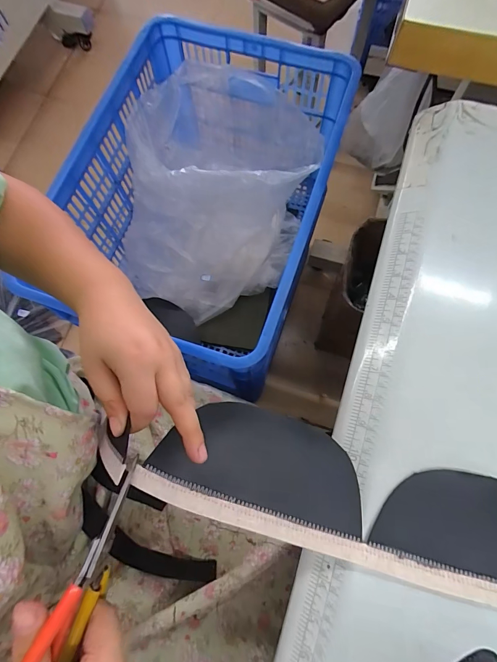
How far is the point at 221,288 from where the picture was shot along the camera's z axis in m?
0.790

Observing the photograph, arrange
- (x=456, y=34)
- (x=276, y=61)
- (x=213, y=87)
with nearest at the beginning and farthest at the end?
(x=456, y=34) < (x=276, y=61) < (x=213, y=87)

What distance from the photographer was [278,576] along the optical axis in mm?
423

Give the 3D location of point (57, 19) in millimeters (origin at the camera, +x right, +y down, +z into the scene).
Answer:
(-714, -1163, 1307)

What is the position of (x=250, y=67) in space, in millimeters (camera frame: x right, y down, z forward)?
(5, -509, 675)

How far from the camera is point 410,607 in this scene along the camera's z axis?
0.830ft

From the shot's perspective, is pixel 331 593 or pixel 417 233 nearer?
pixel 331 593

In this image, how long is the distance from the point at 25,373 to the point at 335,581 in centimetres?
29.5

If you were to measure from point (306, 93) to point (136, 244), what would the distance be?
45.5cm

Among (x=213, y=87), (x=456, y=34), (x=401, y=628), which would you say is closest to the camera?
(x=401, y=628)

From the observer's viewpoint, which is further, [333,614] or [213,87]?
[213,87]

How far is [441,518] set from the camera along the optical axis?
0.885ft

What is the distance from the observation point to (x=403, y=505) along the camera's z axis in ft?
0.894

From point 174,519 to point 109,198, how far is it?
1.899ft

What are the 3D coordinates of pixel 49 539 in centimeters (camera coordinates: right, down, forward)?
(-17.3, 18.2, 29.3)

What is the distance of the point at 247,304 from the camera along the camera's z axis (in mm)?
781

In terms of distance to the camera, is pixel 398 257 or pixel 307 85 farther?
pixel 307 85

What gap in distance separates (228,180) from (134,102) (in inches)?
10.04

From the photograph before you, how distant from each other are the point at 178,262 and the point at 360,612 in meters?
0.574

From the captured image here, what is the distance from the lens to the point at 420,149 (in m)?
0.390

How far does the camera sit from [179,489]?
25.4 centimetres

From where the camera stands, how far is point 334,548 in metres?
0.259

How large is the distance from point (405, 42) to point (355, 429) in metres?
0.427
